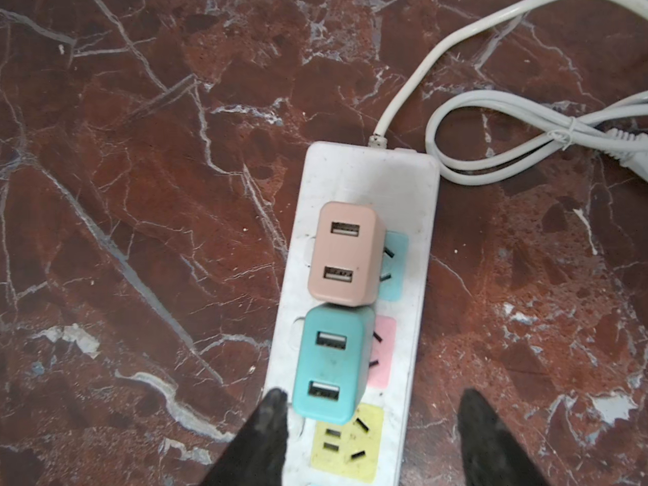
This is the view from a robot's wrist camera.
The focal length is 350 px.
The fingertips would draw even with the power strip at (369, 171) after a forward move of 12.3 cm.
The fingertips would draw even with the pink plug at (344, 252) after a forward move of 6.1 cm.
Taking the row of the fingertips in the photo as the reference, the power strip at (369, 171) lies above it.
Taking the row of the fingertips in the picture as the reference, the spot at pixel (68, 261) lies above it.
